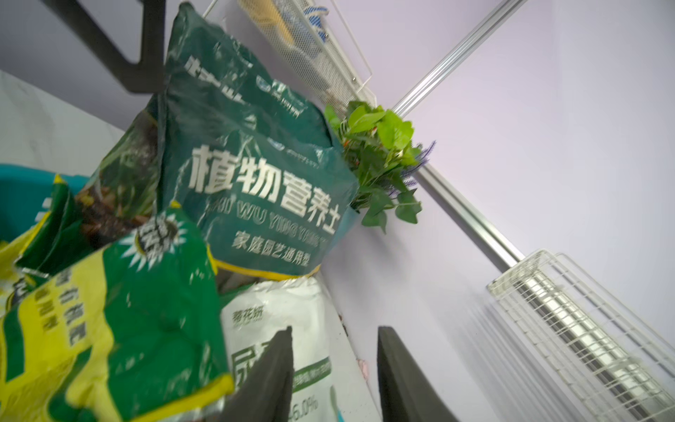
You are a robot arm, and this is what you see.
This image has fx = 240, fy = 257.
The left/right displacement of the green-and-yellow fertilizer bag near column 113, row 345 relative to the tool tip is nine centimetres to the left.
